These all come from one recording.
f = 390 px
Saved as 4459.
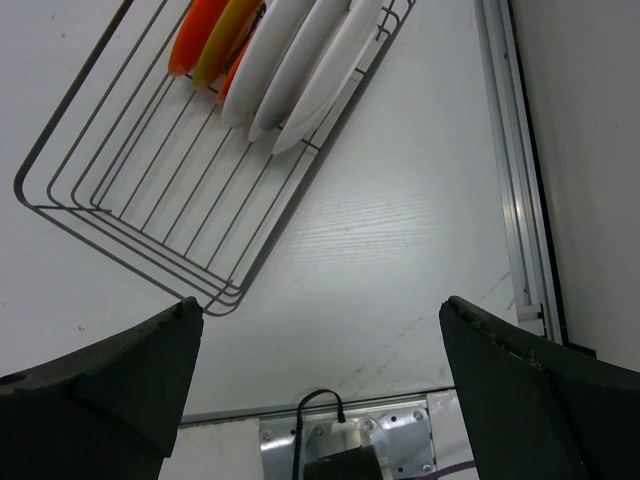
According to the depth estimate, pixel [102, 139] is 484mm from the camera.
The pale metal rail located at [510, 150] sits 496mm from the camera.
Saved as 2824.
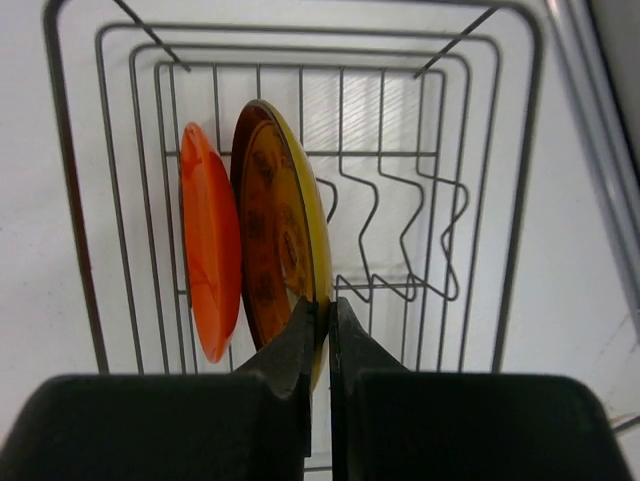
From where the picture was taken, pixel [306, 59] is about 290mm away.
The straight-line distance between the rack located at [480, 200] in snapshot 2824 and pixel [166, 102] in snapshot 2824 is 262mm.
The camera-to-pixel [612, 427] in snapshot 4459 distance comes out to 60mm.
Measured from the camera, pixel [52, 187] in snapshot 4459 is 480mm away.
